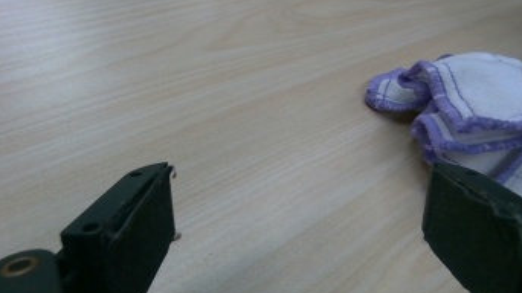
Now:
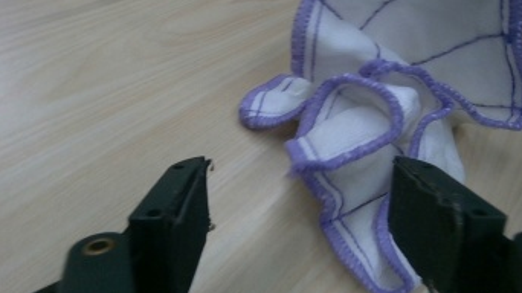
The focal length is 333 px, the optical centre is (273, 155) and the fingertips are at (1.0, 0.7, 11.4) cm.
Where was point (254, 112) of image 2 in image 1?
[380, 95]
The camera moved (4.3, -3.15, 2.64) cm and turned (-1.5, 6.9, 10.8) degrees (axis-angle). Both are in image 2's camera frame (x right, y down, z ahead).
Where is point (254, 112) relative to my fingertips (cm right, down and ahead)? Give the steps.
In image 1: (380, 95)
Lens distortion: small
Corrected for the turn = (380, 95) rotated by (1.5, -6.9, -10.8) degrees = (324, 73)
Parallax in x = 324 − 254 = 70 px
Pixels from centre = 324 − 273 = 51 px
Depth = (focal length × move right − pixels from centre × move ahead) / parallax = (333 × 4.3 − 51 × 2.64) / 70 = (1431.9 − 134.64) / 70 = 1297.26 / 70 = 18.5 cm
Right of the camera = (x − centre x) × depth / focal length = (254 − 273) × 18.5 / 333 = -1.1 cm
Down from the camera = (y − centre y) × depth / focal length = (112 − 155) × 18.5 / 333 = -2.4 cm
From the fingertips = (right, down, depth) − fingertips = (-1.1, -2.4, 18.5) − (1.0, 0.7, 11.4) = (-2.1, -3.1, 7.1) cm
Between the fingers? no
